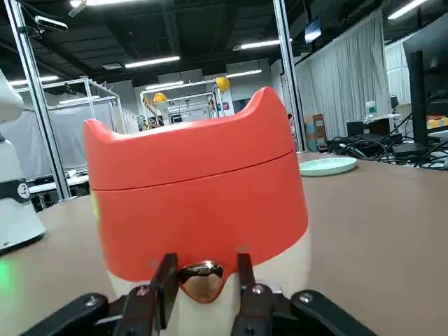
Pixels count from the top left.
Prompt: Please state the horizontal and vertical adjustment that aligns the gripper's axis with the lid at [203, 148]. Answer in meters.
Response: 0.004 m left, 0.066 m up

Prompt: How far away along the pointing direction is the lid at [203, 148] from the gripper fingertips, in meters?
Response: 0.015 m

